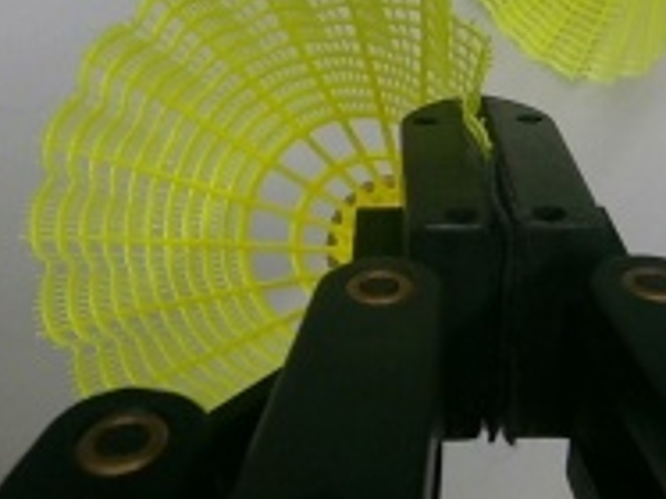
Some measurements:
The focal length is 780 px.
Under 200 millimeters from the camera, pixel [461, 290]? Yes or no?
yes

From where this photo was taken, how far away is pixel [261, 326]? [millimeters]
around 168 millimeters

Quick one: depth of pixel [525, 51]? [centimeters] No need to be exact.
around 23 centimeters

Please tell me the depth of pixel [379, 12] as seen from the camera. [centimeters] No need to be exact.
around 16 centimeters

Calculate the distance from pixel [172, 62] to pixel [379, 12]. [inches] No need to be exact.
around 2 inches

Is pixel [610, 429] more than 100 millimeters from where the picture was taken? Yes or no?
no

